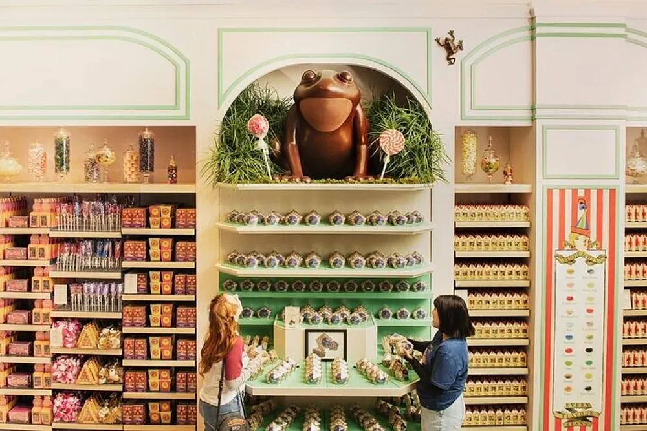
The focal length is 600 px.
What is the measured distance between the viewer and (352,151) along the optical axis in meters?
3.95

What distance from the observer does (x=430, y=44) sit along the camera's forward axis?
3891mm

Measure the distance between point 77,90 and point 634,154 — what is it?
12.7ft

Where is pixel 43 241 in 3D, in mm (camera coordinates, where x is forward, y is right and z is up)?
(4043, -1892, -179)

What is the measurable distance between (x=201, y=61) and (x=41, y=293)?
190 cm

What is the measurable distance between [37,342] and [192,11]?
8.05ft

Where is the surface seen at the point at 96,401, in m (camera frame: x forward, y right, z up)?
(4.06, -1.54, -1.27)

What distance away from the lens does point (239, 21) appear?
3.88 m

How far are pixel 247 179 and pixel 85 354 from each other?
1687 mm

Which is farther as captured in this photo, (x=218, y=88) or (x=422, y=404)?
(x=218, y=88)

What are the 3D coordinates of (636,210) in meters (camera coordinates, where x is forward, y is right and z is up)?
(4.09, 2.14, 0.04)

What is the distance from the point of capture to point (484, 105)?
12.8 feet

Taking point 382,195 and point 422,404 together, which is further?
point 382,195

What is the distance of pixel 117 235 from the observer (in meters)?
3.99

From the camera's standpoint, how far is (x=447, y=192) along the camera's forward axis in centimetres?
394

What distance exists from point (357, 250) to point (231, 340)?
1283mm

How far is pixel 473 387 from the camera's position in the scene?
13.2 feet

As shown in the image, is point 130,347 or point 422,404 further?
point 130,347

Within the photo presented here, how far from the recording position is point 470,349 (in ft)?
13.5

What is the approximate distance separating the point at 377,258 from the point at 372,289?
300mm

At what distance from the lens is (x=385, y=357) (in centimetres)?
362
